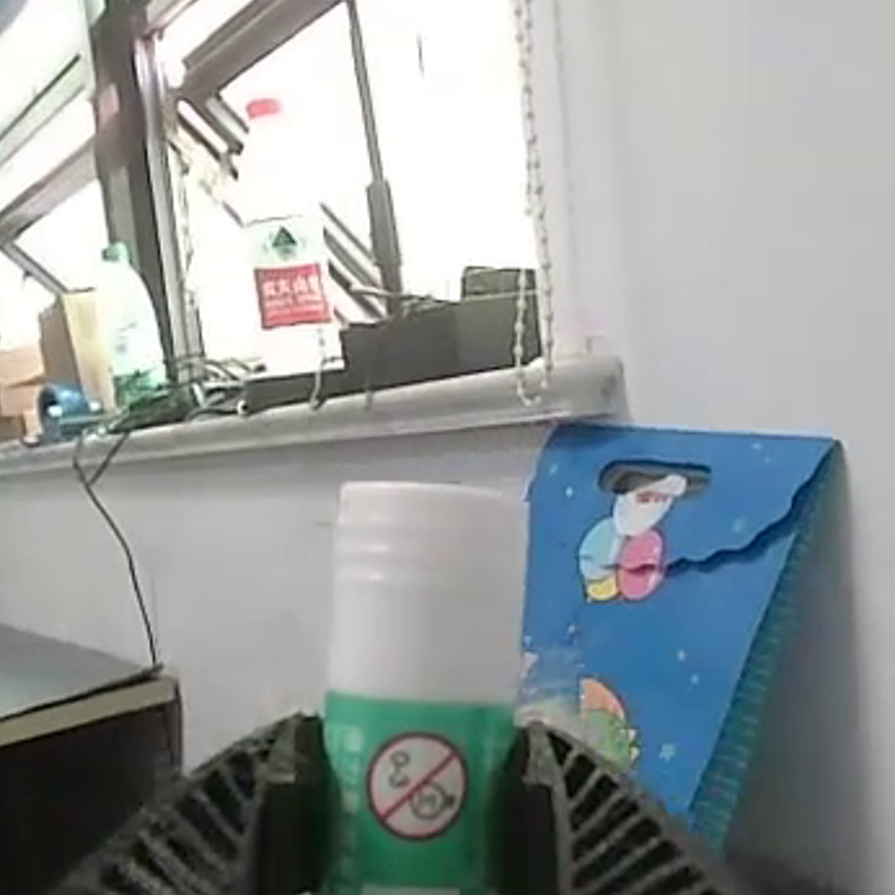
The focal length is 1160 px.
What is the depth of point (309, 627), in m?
0.974
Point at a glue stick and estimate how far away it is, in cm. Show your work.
Pixel: (428, 560)
Endpoints: (328, 811), (491, 823)
Apparent span = √((491 − 328)² + (823 − 811)²) = 163 px
Physical span ≈ 1.8 cm
Distance = focal length × physical span ÷ apparent span = 1160 × 1.8 ÷ 163 = 12.8 cm
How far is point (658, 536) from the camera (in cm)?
57.3
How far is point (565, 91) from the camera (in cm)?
65.0
